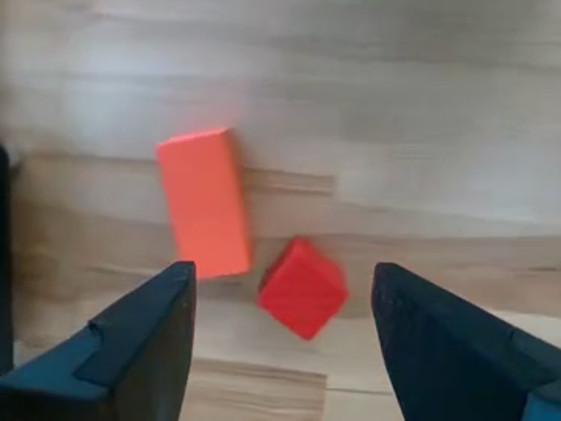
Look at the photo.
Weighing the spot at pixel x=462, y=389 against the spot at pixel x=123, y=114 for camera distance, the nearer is the spot at pixel x=462, y=389.
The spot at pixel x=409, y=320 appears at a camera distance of 8.9 cm.
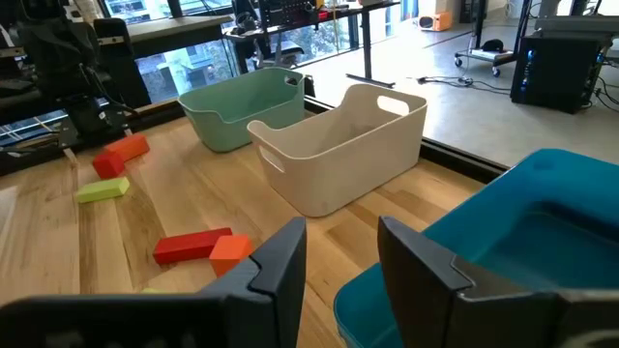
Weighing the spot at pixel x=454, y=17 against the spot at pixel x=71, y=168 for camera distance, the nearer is the spot at pixel x=71, y=168.
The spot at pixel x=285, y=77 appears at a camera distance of 61.5 cm.
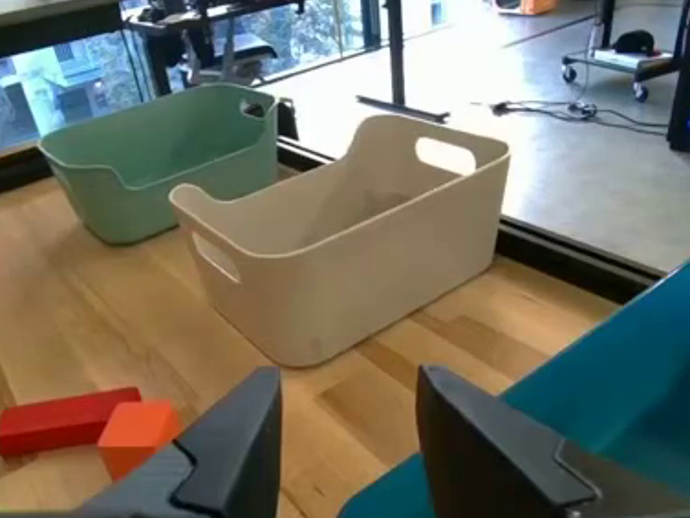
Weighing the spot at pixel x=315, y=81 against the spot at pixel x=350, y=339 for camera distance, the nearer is the spot at pixel x=350, y=339.
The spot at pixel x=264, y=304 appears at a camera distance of 32.6 cm.
